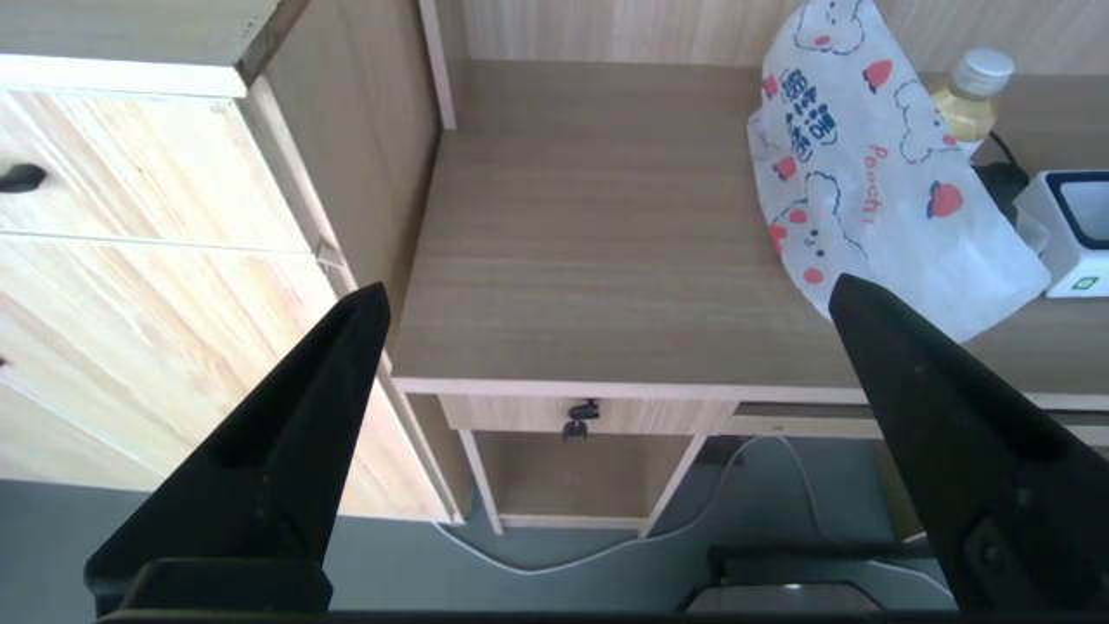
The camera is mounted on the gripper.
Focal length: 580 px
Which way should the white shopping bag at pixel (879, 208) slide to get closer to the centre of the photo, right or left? left
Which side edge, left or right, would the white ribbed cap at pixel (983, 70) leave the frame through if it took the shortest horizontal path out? right
